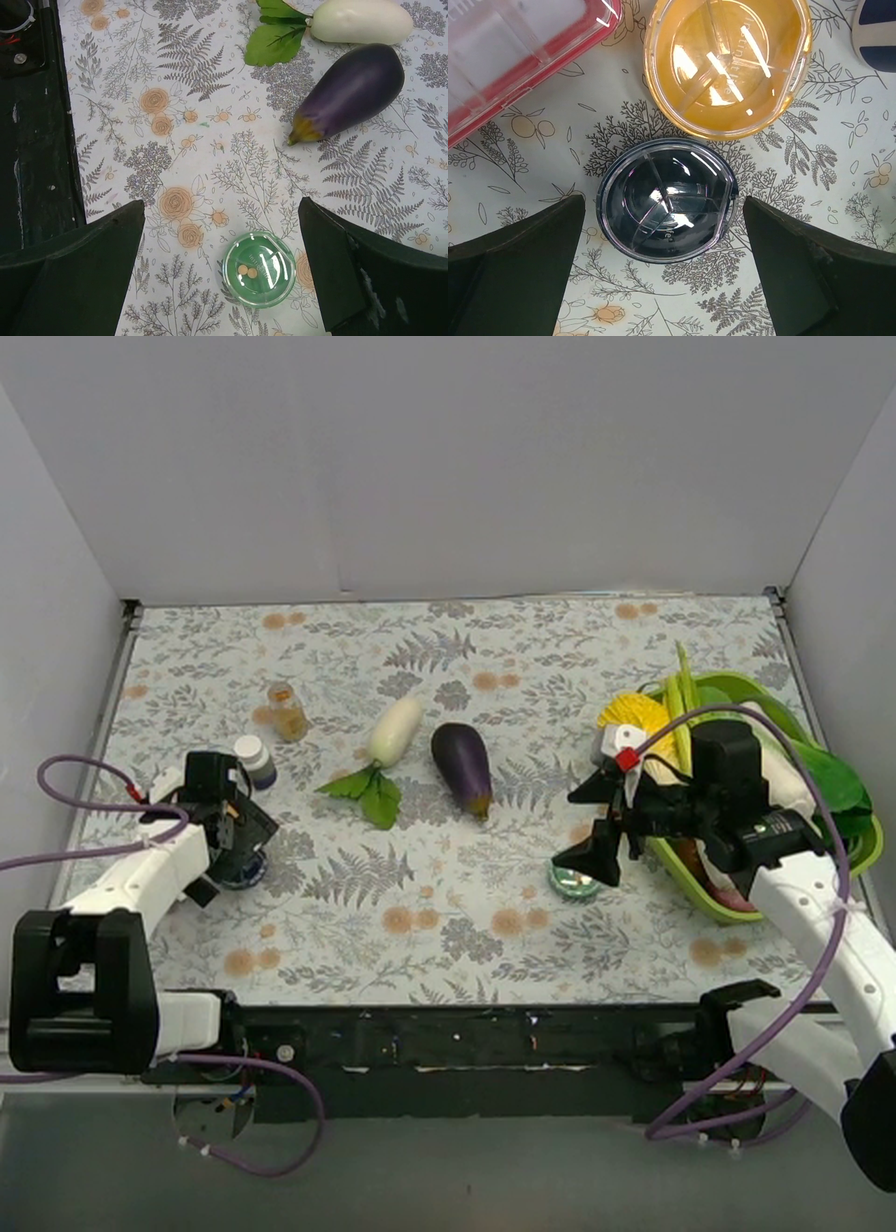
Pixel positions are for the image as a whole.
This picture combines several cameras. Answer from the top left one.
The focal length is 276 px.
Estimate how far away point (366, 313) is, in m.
0.08
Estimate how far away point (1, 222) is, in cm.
32.8
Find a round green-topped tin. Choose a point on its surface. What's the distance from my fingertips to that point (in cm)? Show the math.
Where the fingertips would meet: at (221, 206), depth ≈ 14.9 cm
Round green-topped tin: at (259, 269), depth ≈ 28.6 cm
Ahead = object depth - fingertip depth = 28.6 - 14.9 = 13.7 cm
Right of the fingertips ≈ 3.8 cm
Down from the fingertips ≈ 8.4 cm
Distance = sqrt(ahead^2 + right^2 + down^2) = sqrt(13.7^2 + 3.8^2 + 8.4^2) = 16.5 cm
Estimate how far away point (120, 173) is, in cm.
34.1
